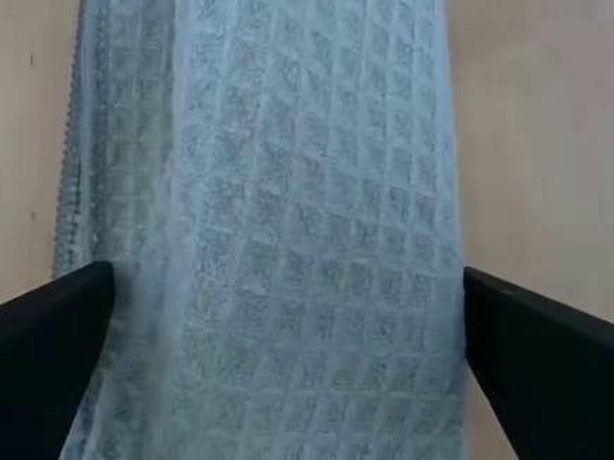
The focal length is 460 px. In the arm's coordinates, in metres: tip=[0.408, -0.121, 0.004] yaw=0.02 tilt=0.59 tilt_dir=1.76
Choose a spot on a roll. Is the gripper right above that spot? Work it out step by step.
Roll: at (267, 164)
Going straight down, the gripper lands at: (283, 291)
Offset right in the picture ~ -0.002 m
Offset up in the picture ~ 0.021 m
Picture right, in the arm's axes = (cos(yaw), sin(yaw)) = (cos(0.02), sin(0.02)) = (1.000, 0.020)
Picture up, in the arm's axes = (-sin(yaw), cos(yaw)) = (-0.020, 1.000)
Move = offset right * picture right + offset up * picture up = -0.002 * (1.000, 0.020) + 0.021 * (-0.020, 1.000) = (-0.002, 0.021) m
Target = tip + move = (0.408, -0.121) + (-0.002, 0.021) = (0.406, -0.100) m
Length of the move = sqrt((-0.002)**2 + 0.021**2) = 0.021 m
Lined up (within 0.02 m)? 0.021 >= 0.02, so no
